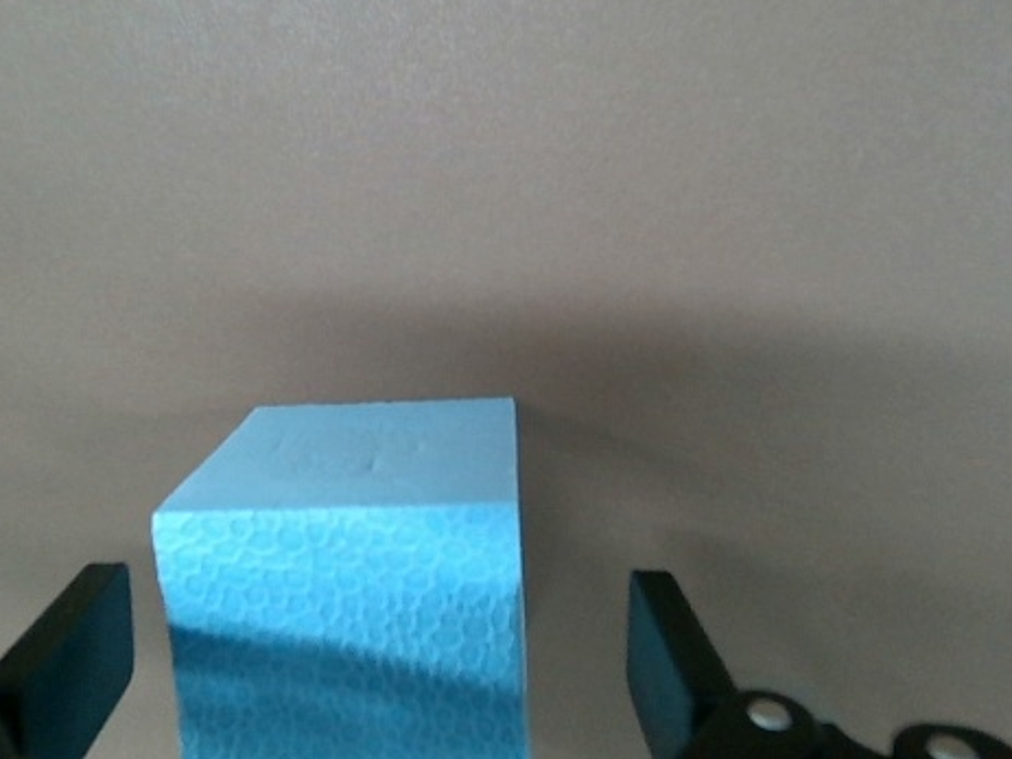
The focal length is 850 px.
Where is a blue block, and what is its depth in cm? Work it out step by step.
Location: (337, 554)
Endpoints: (168, 614), (522, 597)
Apparent size = sqrt((522 - 168)^2 + (614 - 597)^2) = 354 px
Physical size: about 5.5 cm
Depth = focal length * physical size / apparent size = 850 * 5.5 / 354 = 13.2 cm
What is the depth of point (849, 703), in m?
0.19
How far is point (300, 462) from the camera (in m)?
0.15
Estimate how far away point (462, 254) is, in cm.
18.5
